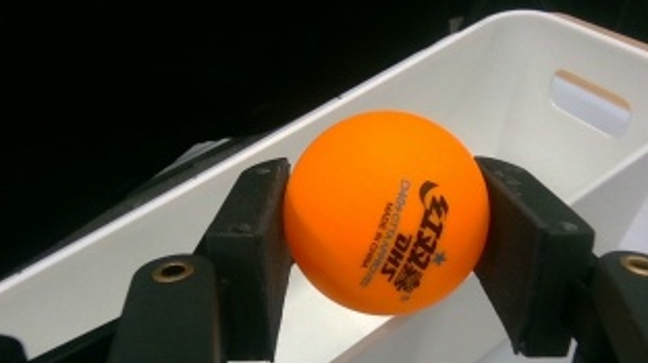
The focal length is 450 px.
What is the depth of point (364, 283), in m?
0.09
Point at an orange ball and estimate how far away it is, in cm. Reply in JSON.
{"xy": [387, 202], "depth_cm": 8.3}
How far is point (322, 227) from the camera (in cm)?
8.6
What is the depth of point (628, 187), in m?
0.16
